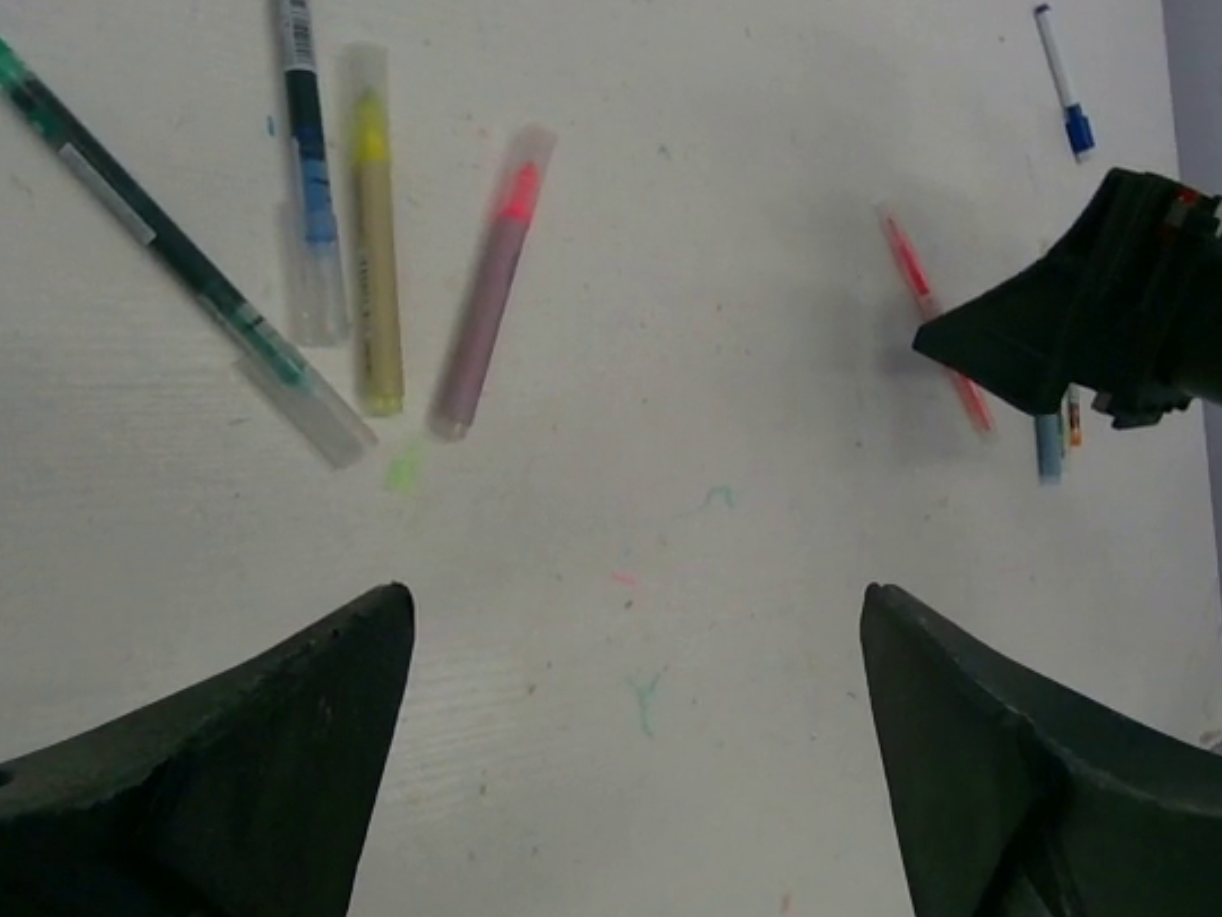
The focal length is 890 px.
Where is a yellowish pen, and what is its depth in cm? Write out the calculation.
Pixel: (381, 329)
Edges: (369, 46), (383, 415)
Size in pixels = √((383 − 369)² + (415 − 46)²) = 369 px
Physical size ≈ 12.3 cm
Distance = focal length × physical size ÷ size in pixels = 890 × 12.3 ÷ 369 = 29.7 cm
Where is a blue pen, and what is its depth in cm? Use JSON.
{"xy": [320, 302], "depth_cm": 27.2}
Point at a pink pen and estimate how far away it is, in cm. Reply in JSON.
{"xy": [517, 204], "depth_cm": 31.8}
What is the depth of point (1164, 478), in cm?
67.7
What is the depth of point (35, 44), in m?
0.231
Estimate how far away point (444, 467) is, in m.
0.296
